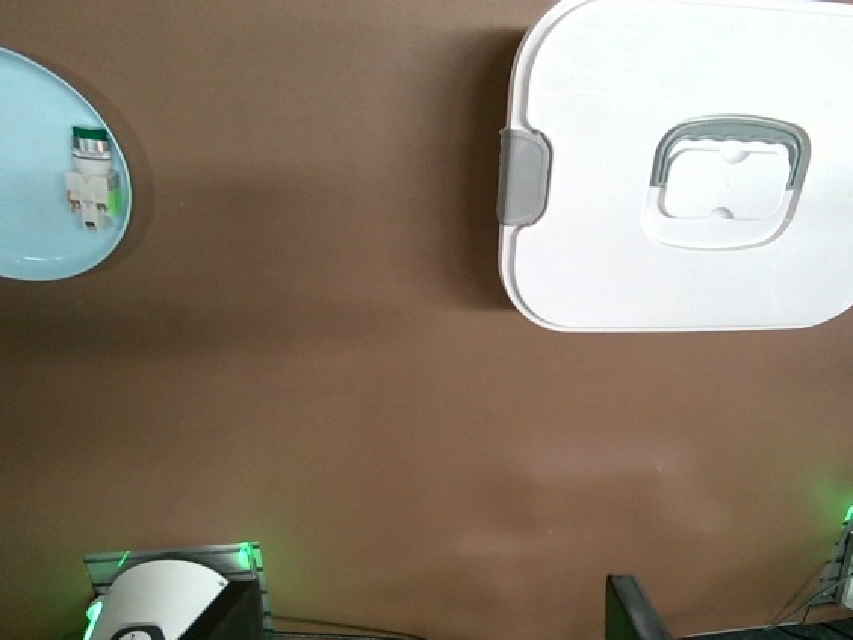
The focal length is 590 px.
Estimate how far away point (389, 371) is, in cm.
63.3
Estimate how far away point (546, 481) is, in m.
0.739
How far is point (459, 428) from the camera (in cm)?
68.2
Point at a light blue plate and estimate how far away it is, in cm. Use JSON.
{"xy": [37, 241], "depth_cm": 51.5}
